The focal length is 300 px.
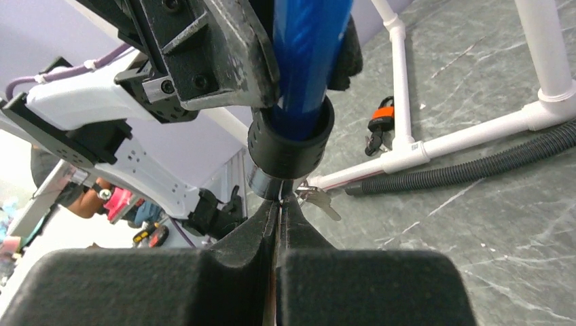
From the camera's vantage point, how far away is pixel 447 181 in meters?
0.39

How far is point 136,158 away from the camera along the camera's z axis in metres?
0.47

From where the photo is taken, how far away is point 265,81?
6.0 centimetres

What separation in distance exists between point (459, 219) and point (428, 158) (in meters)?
0.10

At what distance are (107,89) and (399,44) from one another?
548 mm

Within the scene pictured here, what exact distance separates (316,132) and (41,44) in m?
0.86

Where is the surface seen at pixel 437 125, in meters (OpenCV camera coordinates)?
(0.228, -0.056, 0.463)

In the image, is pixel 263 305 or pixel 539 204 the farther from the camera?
pixel 539 204

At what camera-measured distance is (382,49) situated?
27.20 inches

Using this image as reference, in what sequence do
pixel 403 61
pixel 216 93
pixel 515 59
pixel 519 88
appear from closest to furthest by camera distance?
pixel 216 93 < pixel 519 88 < pixel 515 59 < pixel 403 61

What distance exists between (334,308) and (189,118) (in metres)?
0.26

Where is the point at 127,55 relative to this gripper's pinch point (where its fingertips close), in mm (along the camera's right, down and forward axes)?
(-150, -119, 126)

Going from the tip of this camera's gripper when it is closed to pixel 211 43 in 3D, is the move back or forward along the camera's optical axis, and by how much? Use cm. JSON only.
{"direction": "back", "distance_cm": 5.2}

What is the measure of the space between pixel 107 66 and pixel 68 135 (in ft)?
0.49

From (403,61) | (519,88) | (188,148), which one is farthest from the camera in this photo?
(188,148)

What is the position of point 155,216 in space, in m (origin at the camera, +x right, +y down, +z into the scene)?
(-0.506, 0.200, 1.075)

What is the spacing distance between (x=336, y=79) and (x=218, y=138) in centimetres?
85.3

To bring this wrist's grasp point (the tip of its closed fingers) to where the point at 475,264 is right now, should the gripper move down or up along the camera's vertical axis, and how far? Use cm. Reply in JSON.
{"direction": "down", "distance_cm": 9.6}

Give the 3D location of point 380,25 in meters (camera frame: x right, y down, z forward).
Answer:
(0.223, -0.350, 0.754)

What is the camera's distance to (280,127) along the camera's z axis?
0.07m

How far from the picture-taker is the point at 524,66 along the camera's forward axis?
1.372ft

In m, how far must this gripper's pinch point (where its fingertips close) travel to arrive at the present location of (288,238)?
0.06

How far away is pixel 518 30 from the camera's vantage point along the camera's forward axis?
0.46 metres

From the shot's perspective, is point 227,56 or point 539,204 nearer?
point 227,56

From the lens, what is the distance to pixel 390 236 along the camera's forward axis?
417mm

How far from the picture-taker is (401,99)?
1.679 feet

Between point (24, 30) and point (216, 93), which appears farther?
point (24, 30)
